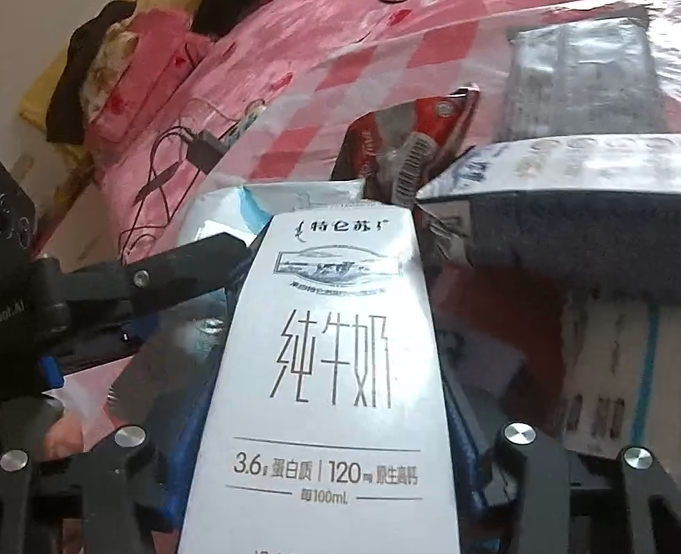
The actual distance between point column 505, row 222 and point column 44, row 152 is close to 7.7 ft.
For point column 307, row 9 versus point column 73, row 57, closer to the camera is point column 307, row 9.
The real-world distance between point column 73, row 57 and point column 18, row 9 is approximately 2.3 ft.
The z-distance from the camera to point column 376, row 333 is 0.4 ft.
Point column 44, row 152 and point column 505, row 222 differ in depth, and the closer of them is point column 505, row 222.
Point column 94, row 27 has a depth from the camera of 4.3 ft.
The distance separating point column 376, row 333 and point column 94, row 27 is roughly 6.3 ft.
